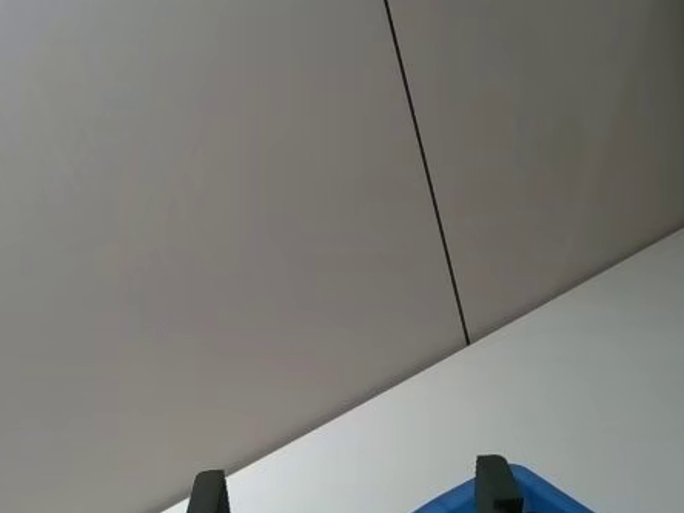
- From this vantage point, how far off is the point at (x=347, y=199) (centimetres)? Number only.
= 57.4
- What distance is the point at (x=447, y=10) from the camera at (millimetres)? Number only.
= 598
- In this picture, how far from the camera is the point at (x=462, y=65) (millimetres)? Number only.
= 615
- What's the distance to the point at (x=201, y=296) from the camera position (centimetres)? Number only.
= 51.6
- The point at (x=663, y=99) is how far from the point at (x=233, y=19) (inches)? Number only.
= 21.1
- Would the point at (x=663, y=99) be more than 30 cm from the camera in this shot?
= Yes
